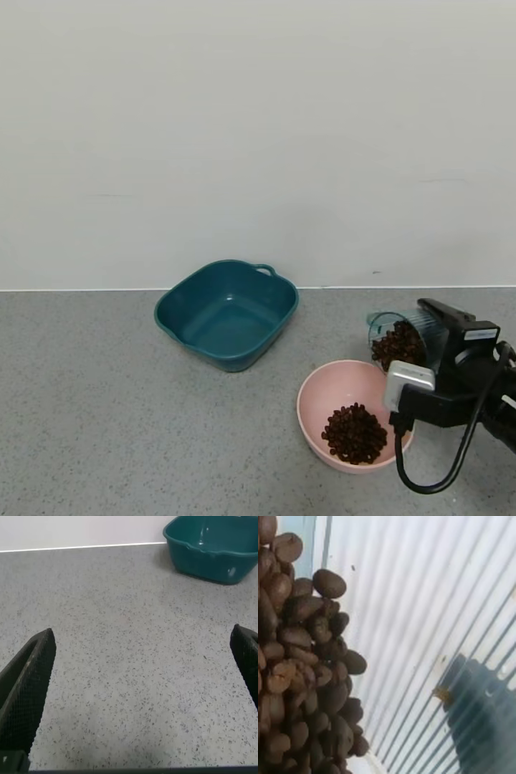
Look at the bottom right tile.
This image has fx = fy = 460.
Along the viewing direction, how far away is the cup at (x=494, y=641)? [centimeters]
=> I'd estimate 12.9 centimeters.
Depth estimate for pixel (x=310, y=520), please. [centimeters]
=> Somewhere near 13.9 centimeters.
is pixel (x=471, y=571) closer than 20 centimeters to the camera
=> yes
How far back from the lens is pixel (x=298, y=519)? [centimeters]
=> 13.7 centimeters, roughly.
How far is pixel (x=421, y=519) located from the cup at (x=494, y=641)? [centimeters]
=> Around 3.9 centimeters, point to point.
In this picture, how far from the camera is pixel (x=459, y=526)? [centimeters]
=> It's about 13.3 centimeters away.
